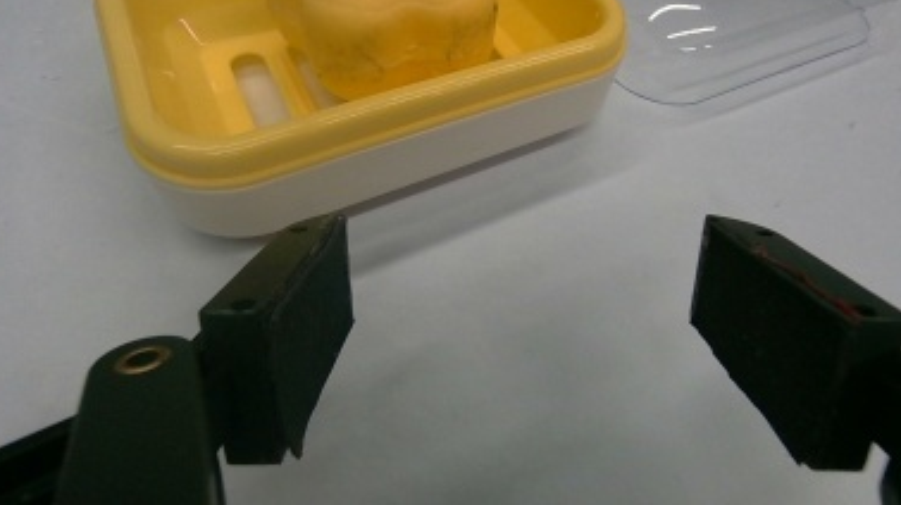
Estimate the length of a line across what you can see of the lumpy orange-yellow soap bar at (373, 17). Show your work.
True size: about 6.0 cm
Edge pixels: (275, 17), (496, 17)
Size in pixels = 496 - 275 = 221 px
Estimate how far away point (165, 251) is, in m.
0.129
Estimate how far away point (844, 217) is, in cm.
15.5
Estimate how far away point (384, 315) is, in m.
0.125
